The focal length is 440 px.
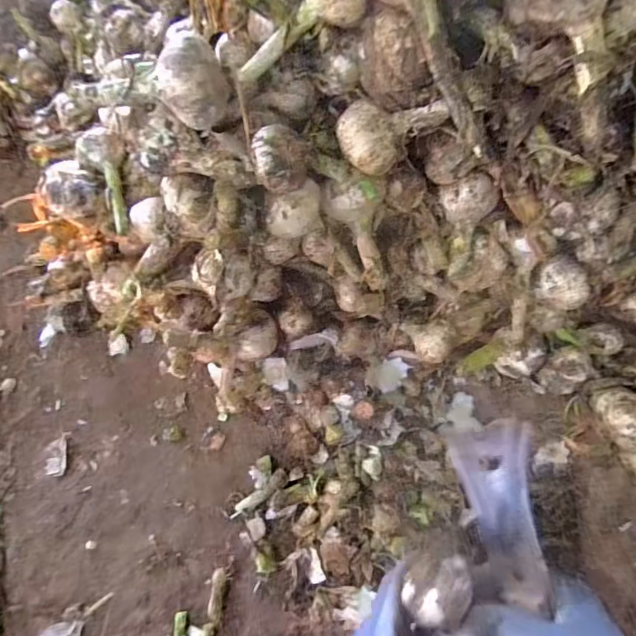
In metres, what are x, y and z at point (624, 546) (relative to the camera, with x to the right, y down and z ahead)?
(0.301, 0.225, 0.429)

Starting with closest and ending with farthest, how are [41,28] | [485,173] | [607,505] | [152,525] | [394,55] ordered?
[394,55], [485,173], [607,505], [152,525], [41,28]

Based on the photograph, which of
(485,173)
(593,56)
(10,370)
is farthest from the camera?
(10,370)

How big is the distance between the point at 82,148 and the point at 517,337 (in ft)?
1.491

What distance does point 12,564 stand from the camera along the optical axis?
0.497 metres

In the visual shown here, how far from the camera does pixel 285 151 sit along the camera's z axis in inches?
12.50

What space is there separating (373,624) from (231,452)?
9.78 inches

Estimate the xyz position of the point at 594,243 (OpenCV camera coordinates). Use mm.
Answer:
(242, -65, 383)

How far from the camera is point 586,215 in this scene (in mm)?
363

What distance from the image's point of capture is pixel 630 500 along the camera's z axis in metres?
0.437

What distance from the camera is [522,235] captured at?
0.403 m

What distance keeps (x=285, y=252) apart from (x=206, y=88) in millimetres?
153

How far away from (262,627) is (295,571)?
2.46 inches

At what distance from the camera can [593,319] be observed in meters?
0.453

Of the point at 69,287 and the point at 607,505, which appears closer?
the point at 607,505

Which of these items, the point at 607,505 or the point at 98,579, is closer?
the point at 607,505

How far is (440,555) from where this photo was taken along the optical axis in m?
0.415

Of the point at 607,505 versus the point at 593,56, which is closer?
the point at 593,56

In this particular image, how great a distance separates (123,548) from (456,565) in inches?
14.96

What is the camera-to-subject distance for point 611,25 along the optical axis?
9.53 inches

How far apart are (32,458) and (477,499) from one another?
0.507 m

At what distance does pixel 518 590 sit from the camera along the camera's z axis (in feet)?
0.972

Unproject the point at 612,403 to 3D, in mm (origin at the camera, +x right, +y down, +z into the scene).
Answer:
(273, 79, 405)
